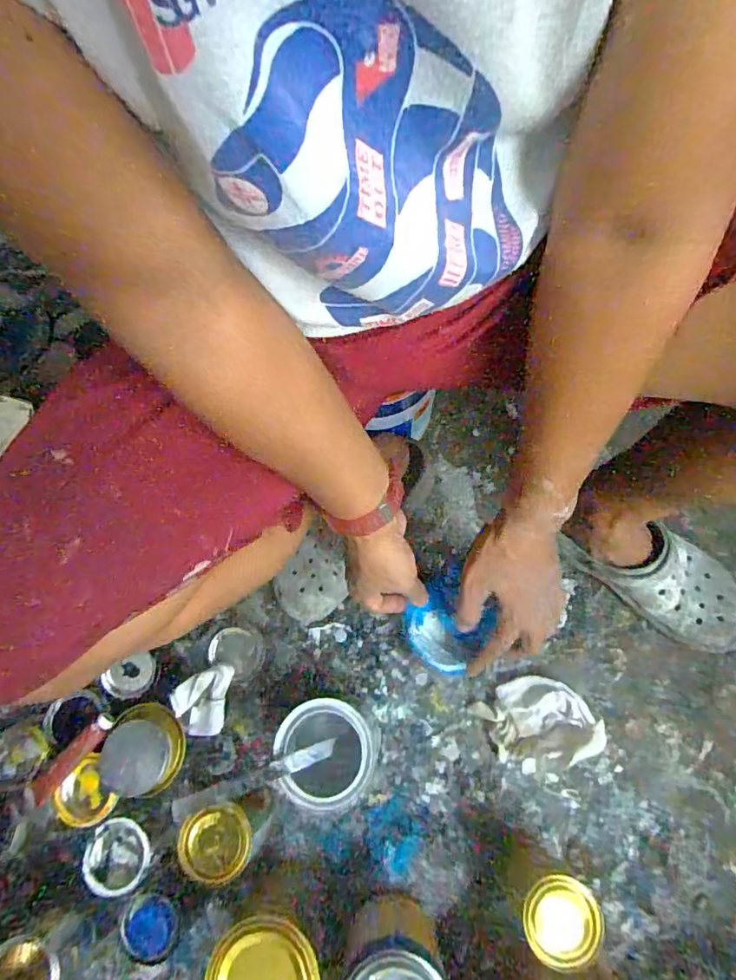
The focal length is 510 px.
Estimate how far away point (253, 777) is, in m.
0.493
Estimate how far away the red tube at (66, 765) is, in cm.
57.6
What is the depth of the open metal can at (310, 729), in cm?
58.8
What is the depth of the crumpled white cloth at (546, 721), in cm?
62.8
